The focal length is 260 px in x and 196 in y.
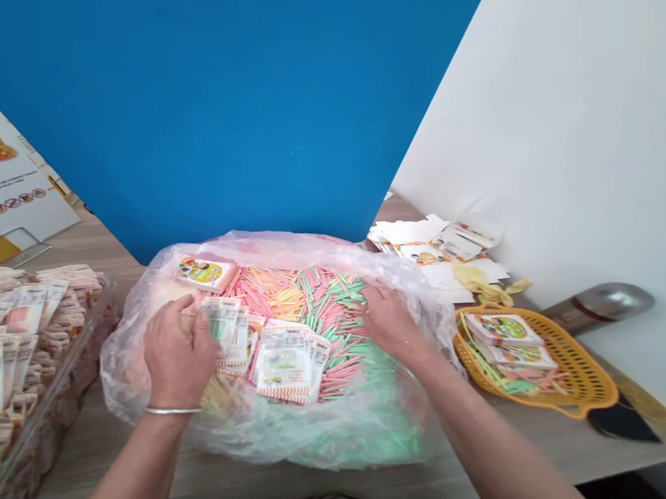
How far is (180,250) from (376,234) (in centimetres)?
53.6

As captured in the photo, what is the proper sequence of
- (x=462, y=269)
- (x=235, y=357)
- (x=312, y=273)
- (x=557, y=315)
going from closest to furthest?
(x=235, y=357) < (x=312, y=273) < (x=557, y=315) < (x=462, y=269)

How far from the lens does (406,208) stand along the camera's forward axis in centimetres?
101.8

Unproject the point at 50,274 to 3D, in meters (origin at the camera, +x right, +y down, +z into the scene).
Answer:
(-0.493, 0.059, 0.367)

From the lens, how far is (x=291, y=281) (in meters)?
0.461

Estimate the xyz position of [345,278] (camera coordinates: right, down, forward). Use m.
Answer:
(0.018, 0.067, 0.470)

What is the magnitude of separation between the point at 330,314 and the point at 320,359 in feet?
0.288

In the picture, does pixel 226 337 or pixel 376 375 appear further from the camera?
pixel 376 375

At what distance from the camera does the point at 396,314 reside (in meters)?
0.383

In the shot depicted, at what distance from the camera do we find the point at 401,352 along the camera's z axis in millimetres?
352

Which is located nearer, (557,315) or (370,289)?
(370,289)

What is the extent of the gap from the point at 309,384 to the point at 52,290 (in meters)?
0.413

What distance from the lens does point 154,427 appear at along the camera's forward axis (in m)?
0.224

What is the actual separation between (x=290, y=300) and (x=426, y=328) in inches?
8.81

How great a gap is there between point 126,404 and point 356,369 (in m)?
0.290

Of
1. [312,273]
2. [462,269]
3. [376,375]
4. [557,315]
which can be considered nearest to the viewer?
[376,375]

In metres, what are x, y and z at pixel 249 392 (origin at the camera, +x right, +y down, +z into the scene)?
(-0.105, 0.235, 0.312)

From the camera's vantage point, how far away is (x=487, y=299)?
26.43 inches

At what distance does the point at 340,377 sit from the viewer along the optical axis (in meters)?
0.361

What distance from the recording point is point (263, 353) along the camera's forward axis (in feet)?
1.107

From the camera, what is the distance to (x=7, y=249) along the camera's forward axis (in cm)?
54.1

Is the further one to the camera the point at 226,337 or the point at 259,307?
the point at 259,307

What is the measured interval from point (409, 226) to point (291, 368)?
0.620m
